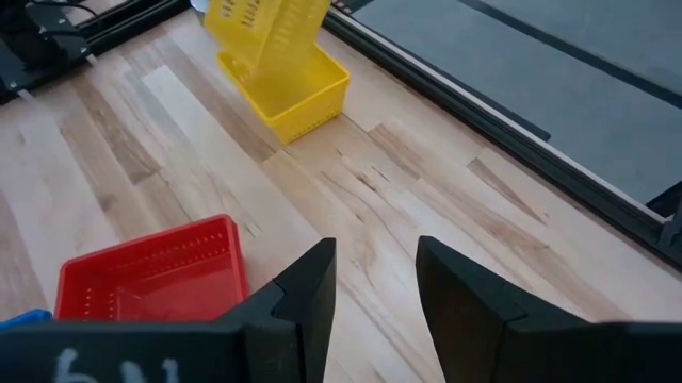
Q1. How much is the distance from the surface at (665, 283) to the surface at (157, 96)? (Unit: meters) No need to be exact.
A1. 0.65 m

Q2. Farther one, the surface at (525, 94) or the surface at (157, 96)?
A2. the surface at (525, 94)

Q3. what depth is the surface at (665, 283) at
(Unit: meters) No need to be exact.
A3. 0.32 m

Q4. From this vantage point, how far off is the surface at (647, 281)? (Unit: meters) No need to be exact.
A4. 0.33 m

Q5. Kindly provide the distance between the surface at (601, 233) and the surface at (61, 133). (Unit: meters) No need to be exact.
A5. 0.69 m

